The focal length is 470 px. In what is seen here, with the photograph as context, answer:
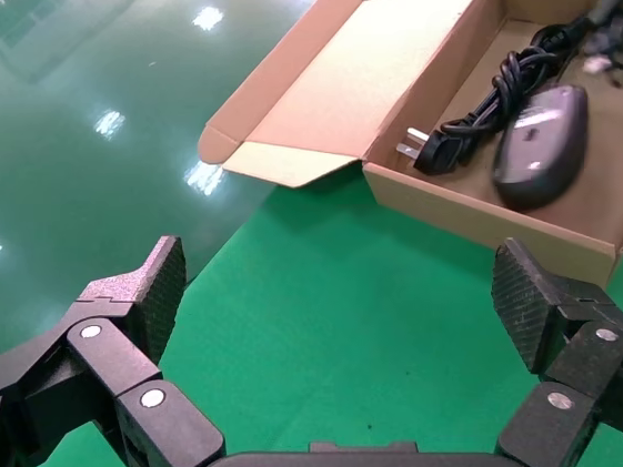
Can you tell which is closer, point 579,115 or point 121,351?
point 121,351

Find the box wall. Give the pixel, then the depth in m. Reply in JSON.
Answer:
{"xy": [493, 215], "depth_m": 0.304}

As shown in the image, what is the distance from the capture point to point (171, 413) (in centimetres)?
8.3

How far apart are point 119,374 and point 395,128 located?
1.057 feet

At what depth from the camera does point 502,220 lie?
0.994 ft

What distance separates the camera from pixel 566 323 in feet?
0.374

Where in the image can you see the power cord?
(501,87)

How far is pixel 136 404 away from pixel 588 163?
14.80 inches

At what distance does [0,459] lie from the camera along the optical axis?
0.083 metres

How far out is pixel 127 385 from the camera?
89 mm

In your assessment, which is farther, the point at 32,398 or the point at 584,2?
the point at 584,2

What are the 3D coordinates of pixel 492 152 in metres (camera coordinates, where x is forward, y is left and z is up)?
(0.385, -0.145, 0.066)

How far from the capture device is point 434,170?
0.382 metres

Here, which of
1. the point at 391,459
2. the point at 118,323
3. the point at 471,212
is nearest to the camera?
the point at 391,459

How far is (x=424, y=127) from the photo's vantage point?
404 mm

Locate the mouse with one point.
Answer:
[540, 144]

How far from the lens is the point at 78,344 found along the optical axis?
10.0cm

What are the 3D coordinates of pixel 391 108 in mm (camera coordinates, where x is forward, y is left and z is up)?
(378, -64, 101)

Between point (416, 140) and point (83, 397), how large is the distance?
1.076 ft

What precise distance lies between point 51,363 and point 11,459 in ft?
0.064
